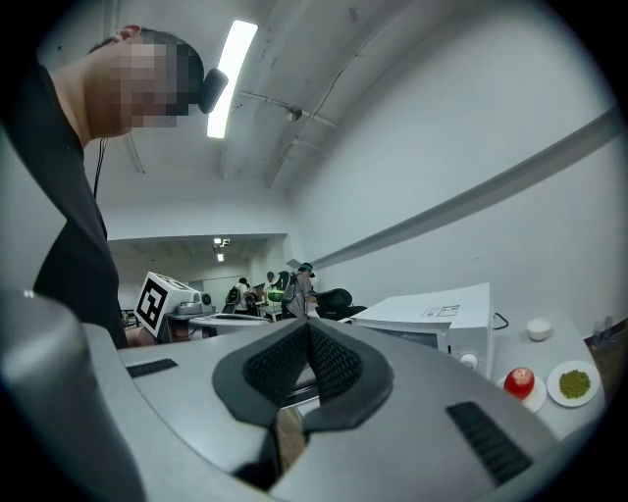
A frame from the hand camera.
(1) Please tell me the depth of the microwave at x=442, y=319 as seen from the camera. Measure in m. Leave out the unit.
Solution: 0.257
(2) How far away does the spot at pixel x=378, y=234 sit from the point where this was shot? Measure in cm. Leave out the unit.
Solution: 149.7
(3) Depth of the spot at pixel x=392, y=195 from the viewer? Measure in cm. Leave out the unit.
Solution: 126.8
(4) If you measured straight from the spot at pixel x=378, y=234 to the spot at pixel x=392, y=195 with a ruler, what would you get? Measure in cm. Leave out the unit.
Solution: 42.9
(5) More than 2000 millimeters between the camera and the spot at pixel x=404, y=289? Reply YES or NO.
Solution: NO.
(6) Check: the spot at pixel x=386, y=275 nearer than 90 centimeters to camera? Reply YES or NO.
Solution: NO.
